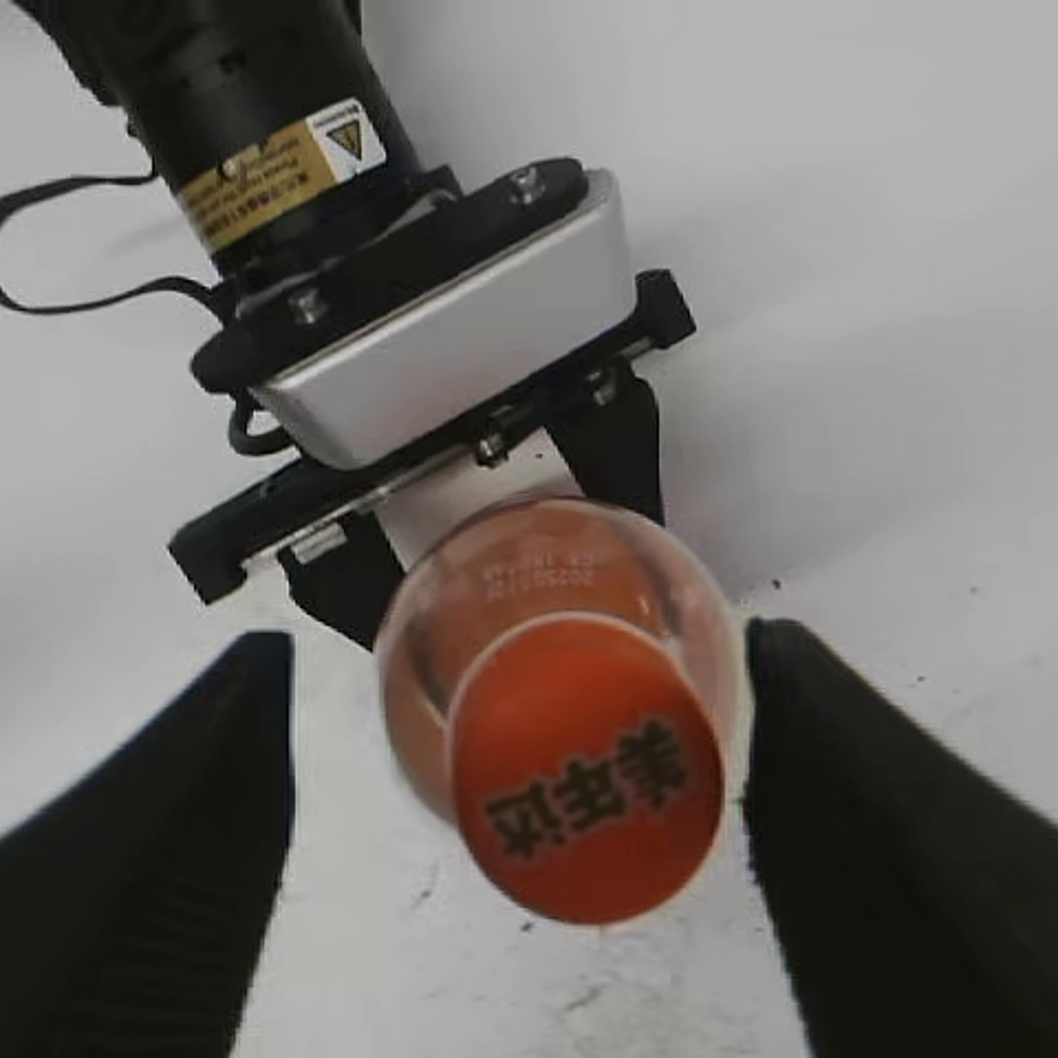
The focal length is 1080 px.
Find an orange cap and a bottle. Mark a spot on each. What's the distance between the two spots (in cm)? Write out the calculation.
Orange cap: at (585, 748), depth ≈ 11.5 cm
Bottle: at (560, 662), depth ≈ 11.8 cm
Offset in the image plane ≈ 0.9 cm
Depth offset = 11.8 - 11.5 = 0.3 cm
Total distance = √(offset in the image plane² + depth offset²) = √(0.9² + 0.3²) = 0.9 cm
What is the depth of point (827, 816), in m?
0.094
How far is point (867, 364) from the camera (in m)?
0.353
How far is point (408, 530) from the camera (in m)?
0.351
